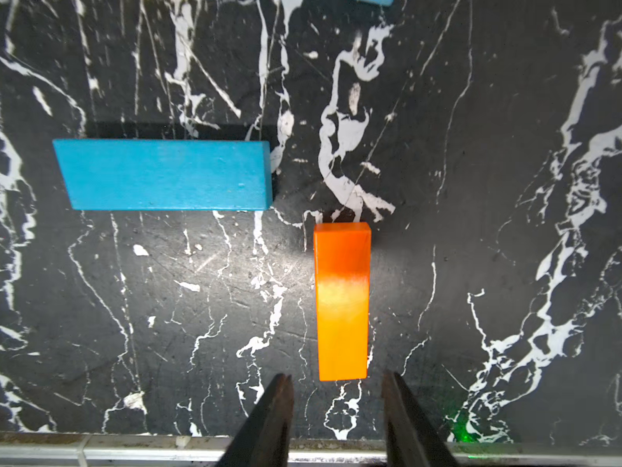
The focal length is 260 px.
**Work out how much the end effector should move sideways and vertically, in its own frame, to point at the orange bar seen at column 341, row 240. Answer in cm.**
left: 0.1, up: 3.1

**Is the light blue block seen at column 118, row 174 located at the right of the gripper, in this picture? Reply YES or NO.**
NO

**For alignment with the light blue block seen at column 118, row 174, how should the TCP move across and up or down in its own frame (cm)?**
left: 9.9, up: 5.9

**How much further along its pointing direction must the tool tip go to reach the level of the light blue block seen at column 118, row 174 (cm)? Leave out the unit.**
5.1

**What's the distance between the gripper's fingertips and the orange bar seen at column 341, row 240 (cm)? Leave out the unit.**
5.6

